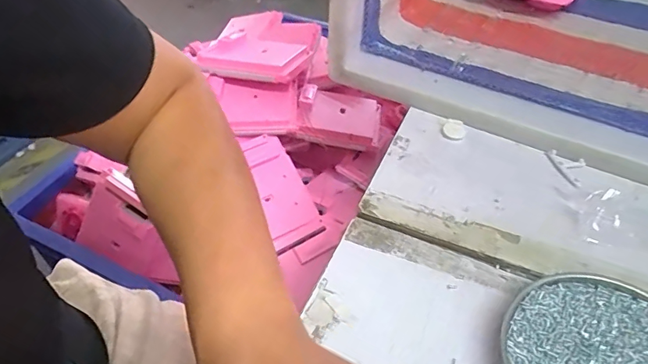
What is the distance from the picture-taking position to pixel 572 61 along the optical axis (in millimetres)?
533

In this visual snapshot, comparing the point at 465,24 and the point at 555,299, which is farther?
the point at 465,24

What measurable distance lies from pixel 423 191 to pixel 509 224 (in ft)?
0.251

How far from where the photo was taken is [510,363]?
0.977ft

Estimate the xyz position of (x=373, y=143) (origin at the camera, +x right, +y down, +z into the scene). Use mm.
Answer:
(80, -62, 739)

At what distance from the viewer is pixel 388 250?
376 mm

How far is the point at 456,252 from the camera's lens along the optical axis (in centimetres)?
37.1

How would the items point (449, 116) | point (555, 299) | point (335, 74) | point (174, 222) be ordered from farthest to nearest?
point (335, 74)
point (449, 116)
point (555, 299)
point (174, 222)

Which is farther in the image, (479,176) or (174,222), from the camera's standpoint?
(479,176)

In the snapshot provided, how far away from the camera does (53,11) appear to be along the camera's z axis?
233 mm

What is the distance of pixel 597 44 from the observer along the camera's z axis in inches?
22.21

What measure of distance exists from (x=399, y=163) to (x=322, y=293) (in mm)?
156

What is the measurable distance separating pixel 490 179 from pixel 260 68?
41.2 cm

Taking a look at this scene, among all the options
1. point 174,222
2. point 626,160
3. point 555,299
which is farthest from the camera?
point 626,160

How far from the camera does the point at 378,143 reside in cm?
76.8

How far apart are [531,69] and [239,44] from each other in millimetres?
459

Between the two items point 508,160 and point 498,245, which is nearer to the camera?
point 498,245

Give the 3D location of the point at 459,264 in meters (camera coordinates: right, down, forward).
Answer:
(0.108, 0.066, 0.366)

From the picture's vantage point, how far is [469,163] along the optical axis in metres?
0.439

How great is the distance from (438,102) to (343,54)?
0.384ft

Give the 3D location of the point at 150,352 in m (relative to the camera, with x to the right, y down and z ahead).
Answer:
(-0.137, 0.135, 0.363)

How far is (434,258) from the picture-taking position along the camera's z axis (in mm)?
370

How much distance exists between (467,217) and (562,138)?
0.137 m
